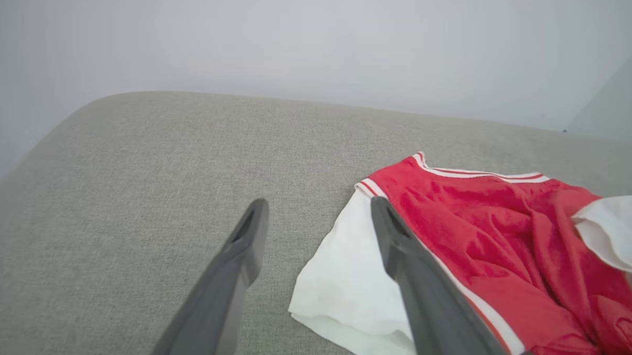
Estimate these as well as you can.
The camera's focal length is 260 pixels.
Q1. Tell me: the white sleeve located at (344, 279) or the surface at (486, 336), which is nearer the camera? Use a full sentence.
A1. For the white sleeve located at (344, 279) versus the surface at (486, 336), closer to the camera is the surface at (486, 336).

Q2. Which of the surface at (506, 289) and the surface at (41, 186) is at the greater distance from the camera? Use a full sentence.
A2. For the surface at (506, 289) versus the surface at (41, 186), the deeper object is the surface at (41, 186).

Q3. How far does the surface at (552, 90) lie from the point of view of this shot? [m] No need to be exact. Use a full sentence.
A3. The camera's distance to the surface at (552, 90) comes out to 0.57 metres.

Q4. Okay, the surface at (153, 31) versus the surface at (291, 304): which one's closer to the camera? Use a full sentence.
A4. Looking at the surface at (153, 31) and the surface at (291, 304), the camera sits closer to the surface at (291, 304).

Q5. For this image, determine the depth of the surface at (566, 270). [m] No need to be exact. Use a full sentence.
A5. The distance between the lens and the surface at (566, 270) is 0.19 metres.

